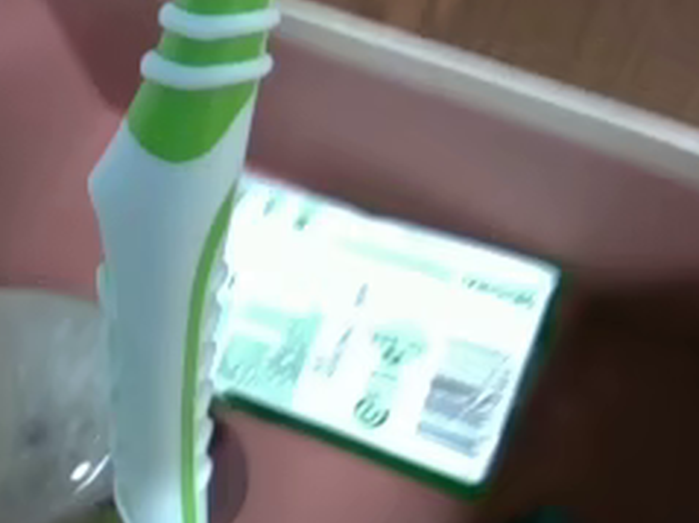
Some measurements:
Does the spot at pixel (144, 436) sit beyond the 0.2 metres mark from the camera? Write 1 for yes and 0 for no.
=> 0
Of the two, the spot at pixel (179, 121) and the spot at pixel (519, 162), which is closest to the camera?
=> the spot at pixel (179, 121)
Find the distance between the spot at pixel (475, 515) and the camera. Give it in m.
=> 0.231 metres
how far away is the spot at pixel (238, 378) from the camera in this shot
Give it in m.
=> 0.217 metres
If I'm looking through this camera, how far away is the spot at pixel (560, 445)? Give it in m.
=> 0.236 metres
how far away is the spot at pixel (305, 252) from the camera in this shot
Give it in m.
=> 0.226 metres
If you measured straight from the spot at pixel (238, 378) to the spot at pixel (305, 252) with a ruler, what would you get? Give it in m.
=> 0.034 metres
